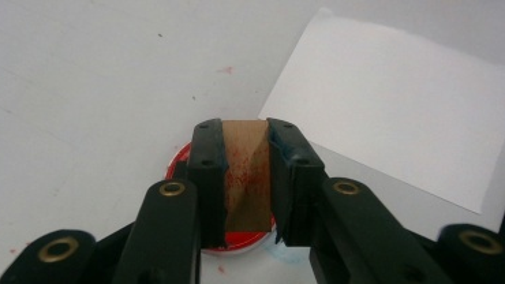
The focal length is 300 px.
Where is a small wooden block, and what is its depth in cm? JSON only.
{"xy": [246, 183], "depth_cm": 10.6}
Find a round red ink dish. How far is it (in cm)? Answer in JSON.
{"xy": [243, 242], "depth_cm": 17.3}
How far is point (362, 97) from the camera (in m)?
0.20
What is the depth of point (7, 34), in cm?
27.0
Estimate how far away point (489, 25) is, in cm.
20.6
